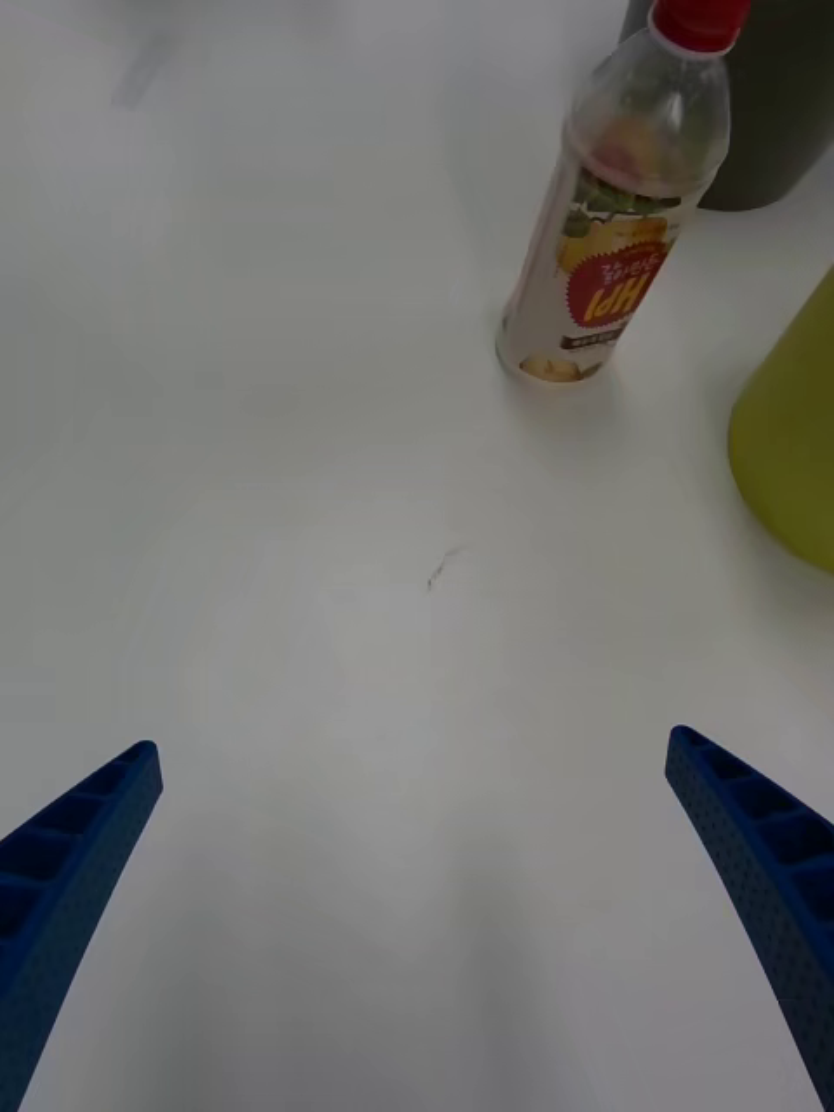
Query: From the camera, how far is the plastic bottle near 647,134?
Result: 25.9 centimetres.
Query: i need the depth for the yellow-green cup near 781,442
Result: 35.7 centimetres.
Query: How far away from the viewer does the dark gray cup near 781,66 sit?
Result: 37.6 centimetres.
